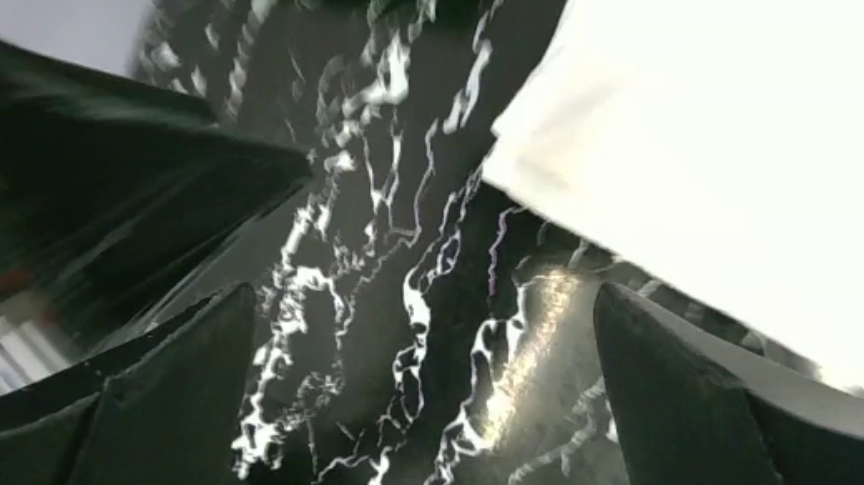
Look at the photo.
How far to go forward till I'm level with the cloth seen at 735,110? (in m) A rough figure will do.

0.15 meters.

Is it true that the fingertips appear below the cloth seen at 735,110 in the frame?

Yes.

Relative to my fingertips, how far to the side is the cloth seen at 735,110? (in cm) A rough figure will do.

14 centimeters to the right.

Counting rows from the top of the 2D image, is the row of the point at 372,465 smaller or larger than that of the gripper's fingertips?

Larger.

